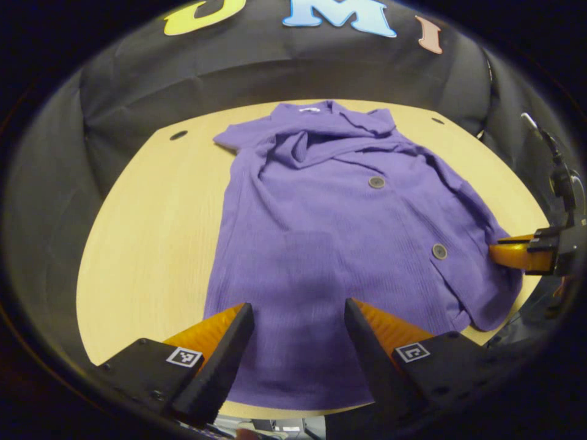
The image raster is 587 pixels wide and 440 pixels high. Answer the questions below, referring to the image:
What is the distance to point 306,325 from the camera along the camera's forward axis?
14.6cm

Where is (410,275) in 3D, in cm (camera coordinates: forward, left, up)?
(16.8, -12.1, -6.5)

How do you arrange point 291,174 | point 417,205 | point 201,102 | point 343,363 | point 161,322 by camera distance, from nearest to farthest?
1. point 343,363
2. point 161,322
3. point 417,205
4. point 291,174
5. point 201,102

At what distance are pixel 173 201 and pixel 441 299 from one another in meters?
0.383

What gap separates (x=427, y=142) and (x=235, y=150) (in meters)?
0.444

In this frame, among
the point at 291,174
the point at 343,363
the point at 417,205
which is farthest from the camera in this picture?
the point at 291,174

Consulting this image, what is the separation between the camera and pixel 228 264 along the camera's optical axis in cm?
18.6

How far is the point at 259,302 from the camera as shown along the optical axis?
0.531 ft

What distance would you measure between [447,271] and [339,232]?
143mm

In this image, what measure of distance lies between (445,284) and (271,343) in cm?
19.6

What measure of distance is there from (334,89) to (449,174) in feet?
1.645

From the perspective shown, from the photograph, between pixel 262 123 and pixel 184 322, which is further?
pixel 262 123

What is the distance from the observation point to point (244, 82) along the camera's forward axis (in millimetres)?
461

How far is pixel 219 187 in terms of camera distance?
0.274 m

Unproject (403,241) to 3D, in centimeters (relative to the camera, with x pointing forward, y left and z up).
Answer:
(19.4, -12.4, -2.6)

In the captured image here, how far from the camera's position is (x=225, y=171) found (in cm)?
30.0

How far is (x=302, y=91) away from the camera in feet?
1.694

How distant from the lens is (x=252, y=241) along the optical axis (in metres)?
0.204

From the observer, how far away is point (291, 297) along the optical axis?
163 mm

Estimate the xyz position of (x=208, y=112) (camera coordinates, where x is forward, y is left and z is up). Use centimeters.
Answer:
(53.3, 29.4, 42.6)

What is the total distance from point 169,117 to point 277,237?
69.3 cm

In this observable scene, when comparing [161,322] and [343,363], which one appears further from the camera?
[161,322]

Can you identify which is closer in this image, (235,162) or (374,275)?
(374,275)
